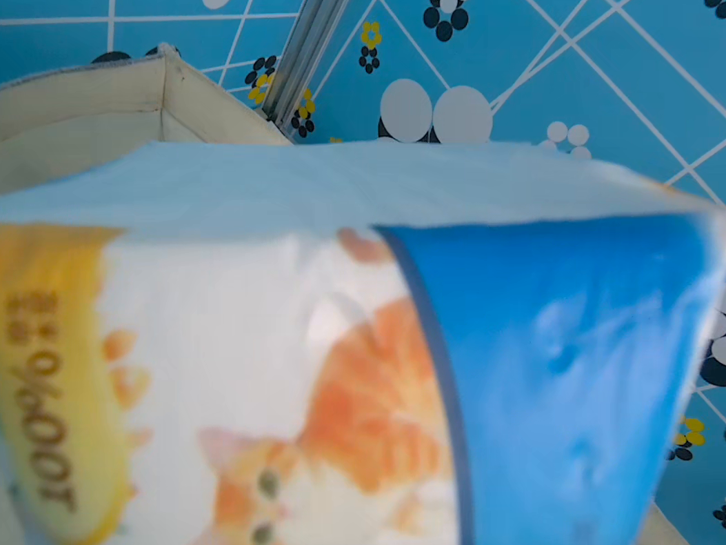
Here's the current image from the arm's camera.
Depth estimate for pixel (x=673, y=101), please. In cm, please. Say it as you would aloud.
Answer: Forty-four centimetres
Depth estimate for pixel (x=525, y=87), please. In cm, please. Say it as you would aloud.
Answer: Fifty-two centimetres
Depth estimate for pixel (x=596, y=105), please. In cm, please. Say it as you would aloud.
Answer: Forty-eight centimetres
